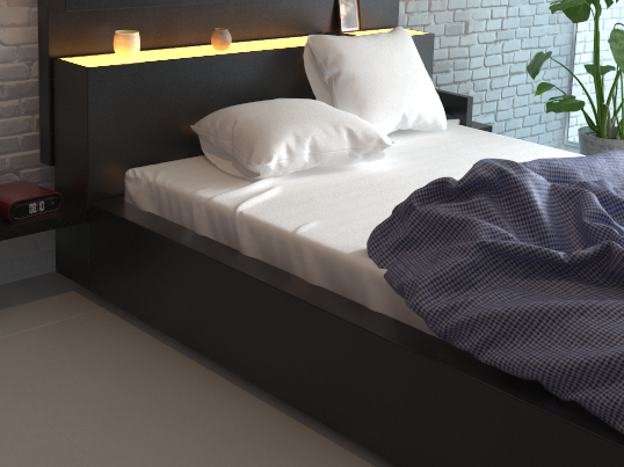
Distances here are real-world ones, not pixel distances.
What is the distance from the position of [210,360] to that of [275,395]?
0.34 m

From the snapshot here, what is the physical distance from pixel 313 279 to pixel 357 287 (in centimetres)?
15

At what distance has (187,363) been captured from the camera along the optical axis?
3040 mm

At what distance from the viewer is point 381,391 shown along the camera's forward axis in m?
2.48

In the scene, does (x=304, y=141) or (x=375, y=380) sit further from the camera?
(x=304, y=141)

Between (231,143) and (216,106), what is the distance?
0.88 ft

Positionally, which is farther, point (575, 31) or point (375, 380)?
point (575, 31)

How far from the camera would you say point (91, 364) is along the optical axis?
9.91 feet

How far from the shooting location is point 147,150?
344 centimetres

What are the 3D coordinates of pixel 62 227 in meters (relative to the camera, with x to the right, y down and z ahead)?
(-0.79, -0.02, 3.30)

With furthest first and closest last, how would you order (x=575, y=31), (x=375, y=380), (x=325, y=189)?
(x=575, y=31)
(x=325, y=189)
(x=375, y=380)

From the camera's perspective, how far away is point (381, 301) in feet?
8.42

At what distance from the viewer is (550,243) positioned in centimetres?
254

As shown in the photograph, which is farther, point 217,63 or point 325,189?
point 217,63

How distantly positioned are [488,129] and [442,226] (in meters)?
2.29

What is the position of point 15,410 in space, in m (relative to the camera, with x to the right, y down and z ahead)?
(-0.76, 0.45, 2.77)

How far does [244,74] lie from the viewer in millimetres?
3630

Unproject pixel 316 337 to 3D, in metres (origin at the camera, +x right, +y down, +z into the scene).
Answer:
(0.01, 0.26, 2.62)

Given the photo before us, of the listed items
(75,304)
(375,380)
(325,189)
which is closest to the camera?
(375,380)

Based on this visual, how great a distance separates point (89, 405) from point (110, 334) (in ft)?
1.42

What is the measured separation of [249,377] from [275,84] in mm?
1281

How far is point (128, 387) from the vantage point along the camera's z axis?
2.90 meters

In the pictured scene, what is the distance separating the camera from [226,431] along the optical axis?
2689mm
